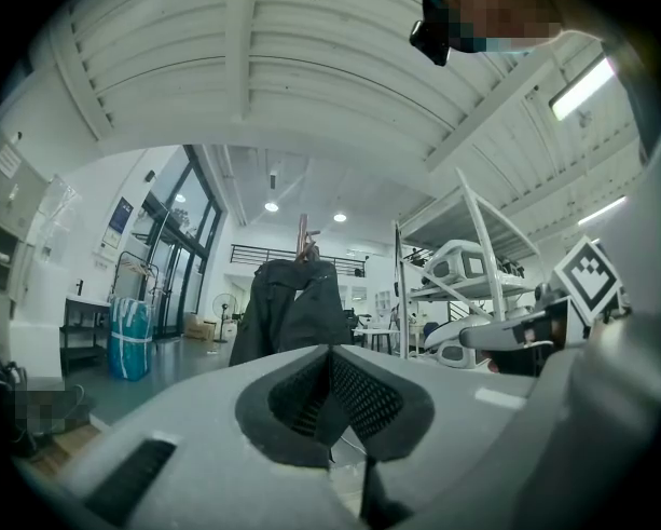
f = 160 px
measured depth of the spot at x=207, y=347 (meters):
3.14
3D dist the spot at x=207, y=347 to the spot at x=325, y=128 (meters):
4.74
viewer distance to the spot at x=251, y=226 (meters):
6.81
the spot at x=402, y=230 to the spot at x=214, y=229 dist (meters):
6.31
